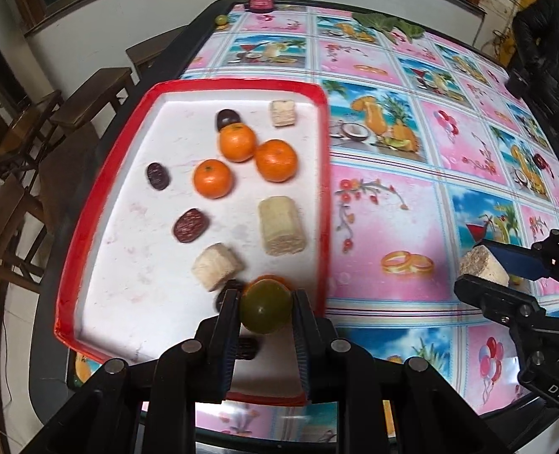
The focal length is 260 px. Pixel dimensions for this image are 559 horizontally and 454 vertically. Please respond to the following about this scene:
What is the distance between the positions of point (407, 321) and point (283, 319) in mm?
127

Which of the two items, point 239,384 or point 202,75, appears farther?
point 202,75

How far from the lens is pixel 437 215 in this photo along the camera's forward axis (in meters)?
0.224

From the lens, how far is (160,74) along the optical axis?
1.039 ft

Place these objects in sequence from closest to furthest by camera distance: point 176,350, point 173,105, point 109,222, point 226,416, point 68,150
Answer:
point 176,350 < point 226,416 < point 109,222 < point 173,105 < point 68,150

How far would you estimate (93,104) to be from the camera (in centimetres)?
73.0

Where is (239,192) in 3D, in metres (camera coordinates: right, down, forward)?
(-0.034, -0.030, 0.221)

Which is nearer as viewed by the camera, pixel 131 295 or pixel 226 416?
pixel 226 416

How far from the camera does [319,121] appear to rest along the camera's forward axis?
259mm

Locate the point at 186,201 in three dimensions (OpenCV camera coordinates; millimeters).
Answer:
(-82, -23, 217)

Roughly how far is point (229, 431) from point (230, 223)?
0.544 ft

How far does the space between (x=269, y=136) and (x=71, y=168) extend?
0.710m

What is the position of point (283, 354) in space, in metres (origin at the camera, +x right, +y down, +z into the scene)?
(0.004, 0.090, 0.167)

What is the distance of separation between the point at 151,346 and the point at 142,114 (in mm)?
244

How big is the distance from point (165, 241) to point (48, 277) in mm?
146

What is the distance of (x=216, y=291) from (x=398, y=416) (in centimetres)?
15.2

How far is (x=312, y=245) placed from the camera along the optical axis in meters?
0.203

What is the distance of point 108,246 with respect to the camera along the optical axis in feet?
0.644

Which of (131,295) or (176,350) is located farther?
(131,295)

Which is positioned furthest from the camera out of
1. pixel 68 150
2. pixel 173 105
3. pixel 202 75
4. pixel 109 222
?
pixel 68 150

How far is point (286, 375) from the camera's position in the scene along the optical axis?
0.160 m

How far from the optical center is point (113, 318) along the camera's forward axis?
169mm

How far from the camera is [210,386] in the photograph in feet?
0.214
